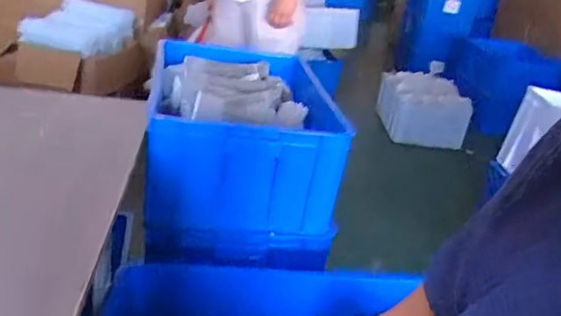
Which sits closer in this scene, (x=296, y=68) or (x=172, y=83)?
(x=172, y=83)

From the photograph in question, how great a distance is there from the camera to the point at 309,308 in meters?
1.024

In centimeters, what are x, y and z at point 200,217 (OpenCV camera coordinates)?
(-16.0, 11.8, 108.2)

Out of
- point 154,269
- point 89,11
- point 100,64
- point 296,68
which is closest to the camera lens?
point 154,269

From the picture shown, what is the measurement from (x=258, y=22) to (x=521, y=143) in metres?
0.887

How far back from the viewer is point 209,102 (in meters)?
1.220

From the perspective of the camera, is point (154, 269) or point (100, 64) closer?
point (154, 269)

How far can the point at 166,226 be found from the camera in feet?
3.514

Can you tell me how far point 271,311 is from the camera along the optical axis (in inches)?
40.01

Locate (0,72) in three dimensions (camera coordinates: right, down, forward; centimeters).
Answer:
(-135.5, -41.3, 261.6)

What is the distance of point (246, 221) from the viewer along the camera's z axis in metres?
1.101

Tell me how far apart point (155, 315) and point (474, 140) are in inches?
85.85

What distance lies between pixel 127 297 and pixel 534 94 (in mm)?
1121

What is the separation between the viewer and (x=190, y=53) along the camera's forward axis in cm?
141.1

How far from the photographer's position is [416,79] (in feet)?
9.070

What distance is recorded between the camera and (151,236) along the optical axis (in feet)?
3.500

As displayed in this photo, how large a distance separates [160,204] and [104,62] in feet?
5.782

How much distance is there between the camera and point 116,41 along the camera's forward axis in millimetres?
2525

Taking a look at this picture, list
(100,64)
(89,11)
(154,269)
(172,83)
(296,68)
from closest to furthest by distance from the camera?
1. (154,269)
2. (172,83)
3. (296,68)
4. (89,11)
5. (100,64)

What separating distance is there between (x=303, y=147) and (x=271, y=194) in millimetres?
122

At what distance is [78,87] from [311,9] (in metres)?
1.263

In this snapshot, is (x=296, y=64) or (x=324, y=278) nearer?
(x=324, y=278)

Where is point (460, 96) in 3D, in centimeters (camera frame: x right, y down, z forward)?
(90.1, -30.9, 270.4)
